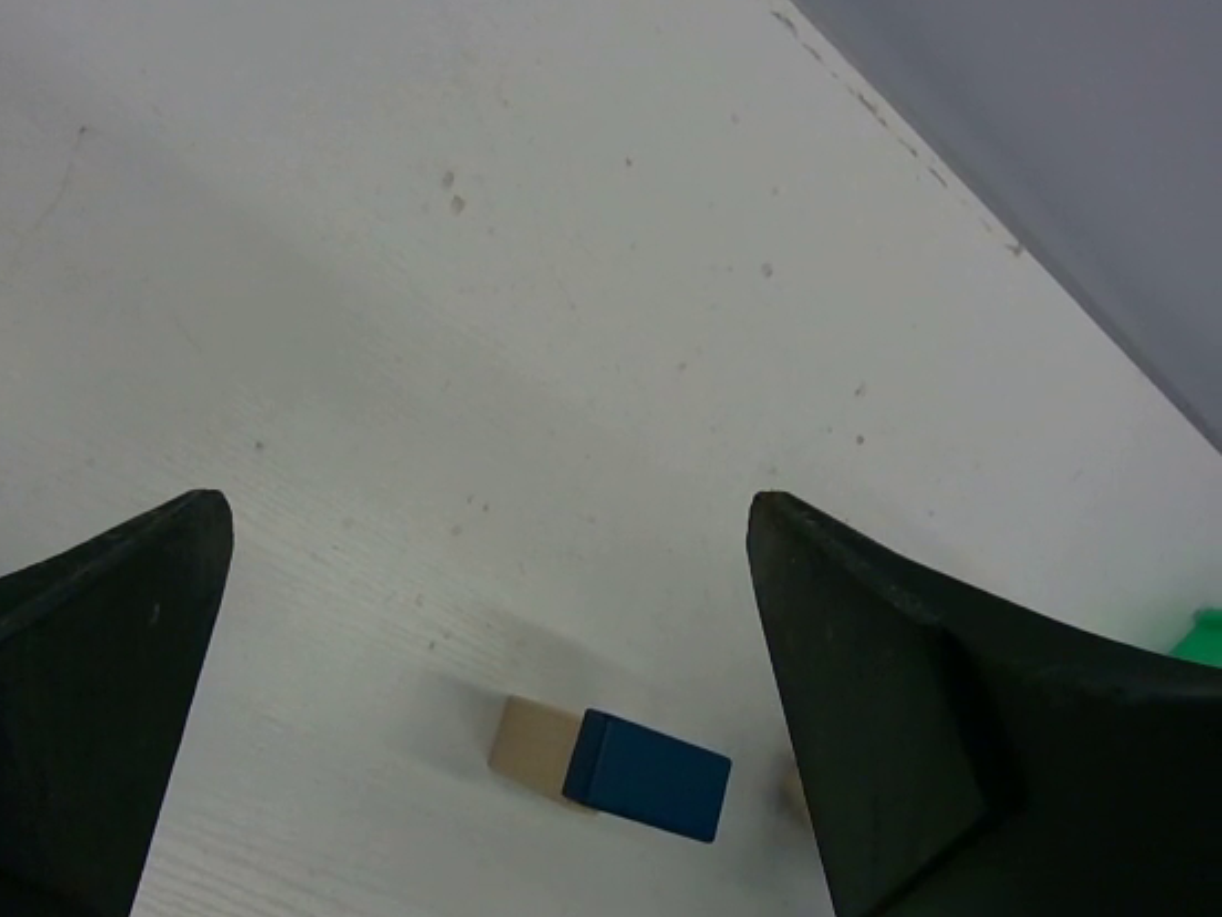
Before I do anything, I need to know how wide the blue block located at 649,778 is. About 3.0 cm across.
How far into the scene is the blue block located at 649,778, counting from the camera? Roughly 30.5 cm.
